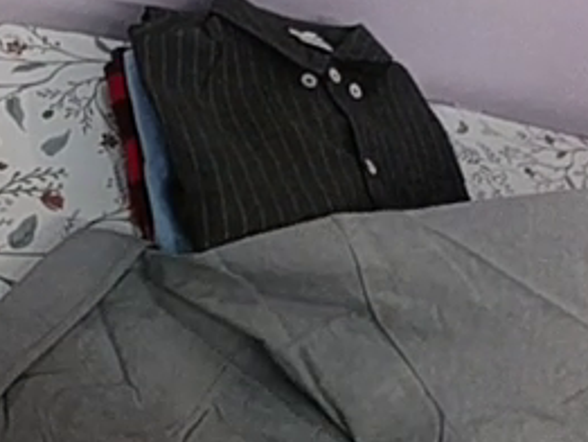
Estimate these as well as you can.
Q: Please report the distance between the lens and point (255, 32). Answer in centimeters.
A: approximately 53.8 cm
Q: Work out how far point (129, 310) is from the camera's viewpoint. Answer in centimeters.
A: approximately 39.2 cm
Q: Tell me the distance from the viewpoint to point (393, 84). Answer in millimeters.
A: approximately 610 mm
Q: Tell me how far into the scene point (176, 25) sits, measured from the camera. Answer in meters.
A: approximately 0.528 m
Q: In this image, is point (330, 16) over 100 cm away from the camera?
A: nope
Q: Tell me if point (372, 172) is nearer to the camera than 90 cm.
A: yep
